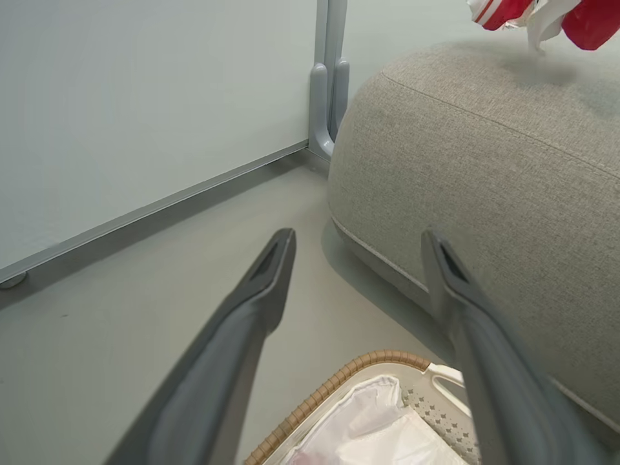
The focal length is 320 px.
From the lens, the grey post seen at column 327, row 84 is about 64 cm away.
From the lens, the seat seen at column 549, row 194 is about 25 cm away.
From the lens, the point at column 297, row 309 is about 49 cm away.
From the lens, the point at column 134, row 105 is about 43 cm away.
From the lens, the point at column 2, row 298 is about 49 cm away.
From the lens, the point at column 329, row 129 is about 74 cm away.
